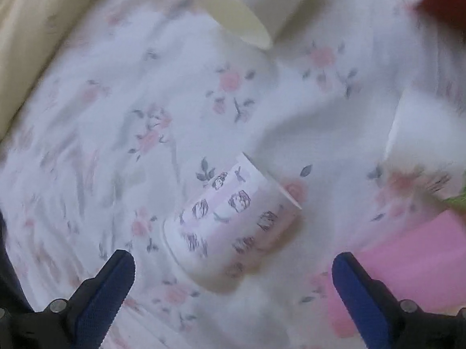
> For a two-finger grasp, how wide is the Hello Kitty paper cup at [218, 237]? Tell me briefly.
52 mm or so.
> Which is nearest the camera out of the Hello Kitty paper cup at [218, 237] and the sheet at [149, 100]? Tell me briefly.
The Hello Kitty paper cup is nearer the lens.
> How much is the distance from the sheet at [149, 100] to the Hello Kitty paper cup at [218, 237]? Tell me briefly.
149 mm or so.
